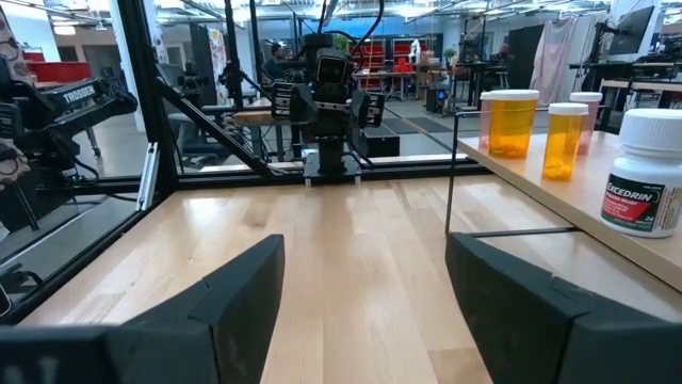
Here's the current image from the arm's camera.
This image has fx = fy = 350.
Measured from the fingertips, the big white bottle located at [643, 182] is 17 cm away.
